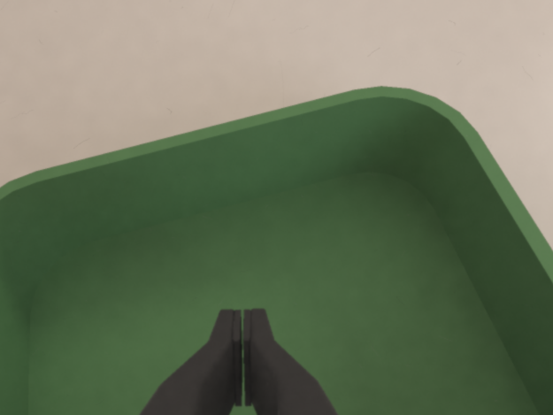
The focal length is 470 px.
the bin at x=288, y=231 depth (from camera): 217 mm
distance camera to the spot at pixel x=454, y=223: 200 mm
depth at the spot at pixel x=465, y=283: 199 mm
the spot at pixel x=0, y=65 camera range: 298 mm
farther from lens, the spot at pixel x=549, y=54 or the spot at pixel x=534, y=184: the spot at pixel x=549, y=54
